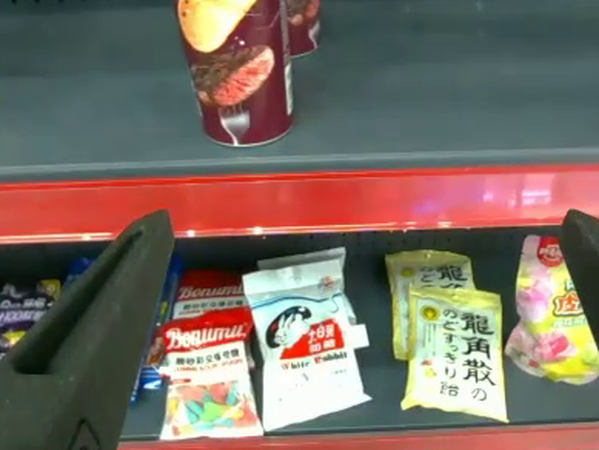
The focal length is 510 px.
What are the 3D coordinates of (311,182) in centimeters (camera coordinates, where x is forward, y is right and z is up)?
(32.6, 0.8, 2.7)

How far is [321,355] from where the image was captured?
66.7cm

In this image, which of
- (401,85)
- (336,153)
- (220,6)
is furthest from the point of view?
(401,85)

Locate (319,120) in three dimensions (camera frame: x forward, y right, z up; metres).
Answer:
(0.368, 0.015, 0.075)

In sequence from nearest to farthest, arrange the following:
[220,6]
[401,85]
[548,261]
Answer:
1. [220,6]
2. [401,85]
3. [548,261]

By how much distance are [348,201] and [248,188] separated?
65 millimetres

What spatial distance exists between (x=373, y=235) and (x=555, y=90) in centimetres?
44.6

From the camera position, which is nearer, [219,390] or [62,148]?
[62,148]

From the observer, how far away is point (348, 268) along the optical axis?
2.660 ft

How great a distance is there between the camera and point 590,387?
0.649 metres

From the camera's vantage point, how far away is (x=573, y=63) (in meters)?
0.421

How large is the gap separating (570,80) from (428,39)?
0.430ft

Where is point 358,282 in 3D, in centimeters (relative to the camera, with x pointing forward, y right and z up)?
(78.9, 9.2, -9.2)

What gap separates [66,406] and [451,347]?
0.659m

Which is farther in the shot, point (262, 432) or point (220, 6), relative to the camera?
point (262, 432)

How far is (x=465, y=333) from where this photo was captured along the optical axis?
68.8 centimetres

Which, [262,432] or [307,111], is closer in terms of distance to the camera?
[307,111]

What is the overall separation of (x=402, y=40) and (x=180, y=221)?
27.2 centimetres

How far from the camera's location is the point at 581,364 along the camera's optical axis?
0.631m

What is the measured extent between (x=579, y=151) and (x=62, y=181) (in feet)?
1.118

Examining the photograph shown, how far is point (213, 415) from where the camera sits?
0.642 metres

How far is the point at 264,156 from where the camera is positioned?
33.7 cm

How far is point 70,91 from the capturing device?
428 mm
